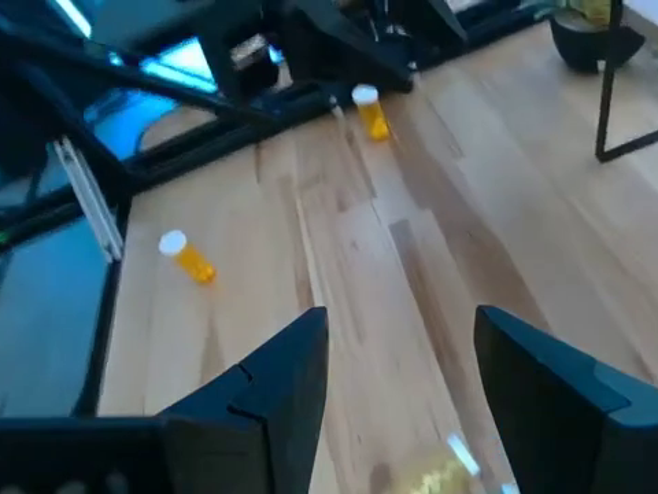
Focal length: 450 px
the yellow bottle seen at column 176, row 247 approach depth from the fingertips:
12.0 inches
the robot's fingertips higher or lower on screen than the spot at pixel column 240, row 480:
higher
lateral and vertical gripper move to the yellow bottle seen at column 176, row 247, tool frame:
7.7 inches to the left, then 3.7 inches down
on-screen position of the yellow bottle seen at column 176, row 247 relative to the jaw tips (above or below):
above
